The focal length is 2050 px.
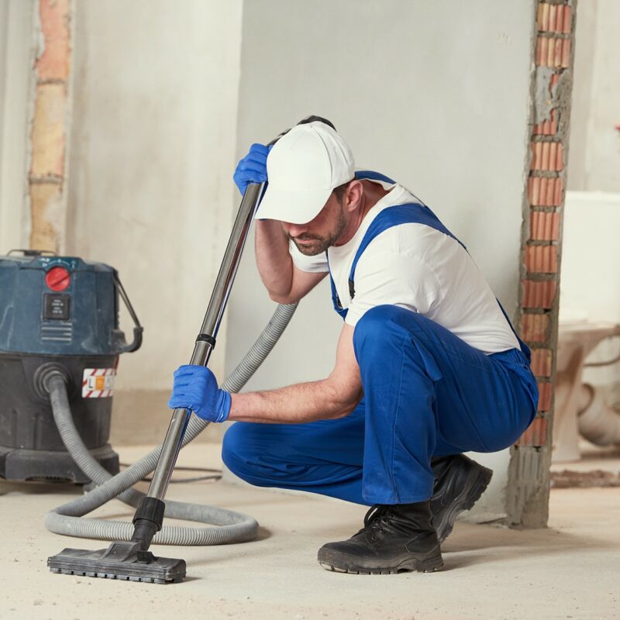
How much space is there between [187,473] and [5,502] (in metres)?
1.56

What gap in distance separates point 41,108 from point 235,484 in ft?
5.93

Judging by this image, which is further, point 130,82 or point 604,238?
point 604,238

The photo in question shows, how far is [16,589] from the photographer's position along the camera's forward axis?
3.55m

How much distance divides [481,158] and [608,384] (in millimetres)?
5755

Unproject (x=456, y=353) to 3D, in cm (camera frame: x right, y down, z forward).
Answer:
(29, 8, 403)

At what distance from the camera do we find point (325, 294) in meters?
6.14

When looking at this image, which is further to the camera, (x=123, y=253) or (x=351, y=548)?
(x=123, y=253)

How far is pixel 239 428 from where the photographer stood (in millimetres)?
4561

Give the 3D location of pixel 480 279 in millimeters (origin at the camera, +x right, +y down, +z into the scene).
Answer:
(359, -64, 4303)

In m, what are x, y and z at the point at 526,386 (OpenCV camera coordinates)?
(0.45, 0.16, 4.25)

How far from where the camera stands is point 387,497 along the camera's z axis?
394cm

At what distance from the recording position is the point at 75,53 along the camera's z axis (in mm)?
7522

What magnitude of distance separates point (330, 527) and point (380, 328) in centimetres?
145

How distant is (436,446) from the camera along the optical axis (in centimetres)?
445

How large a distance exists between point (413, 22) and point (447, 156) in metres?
0.42

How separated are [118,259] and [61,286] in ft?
7.15

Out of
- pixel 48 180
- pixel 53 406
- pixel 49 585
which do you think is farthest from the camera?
pixel 48 180

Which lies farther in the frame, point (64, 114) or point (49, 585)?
point (64, 114)

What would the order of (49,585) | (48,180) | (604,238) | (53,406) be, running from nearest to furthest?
(49,585) → (53,406) → (48,180) → (604,238)

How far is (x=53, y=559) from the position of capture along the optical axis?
3802mm

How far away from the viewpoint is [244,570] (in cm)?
405

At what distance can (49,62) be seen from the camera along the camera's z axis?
7469 mm
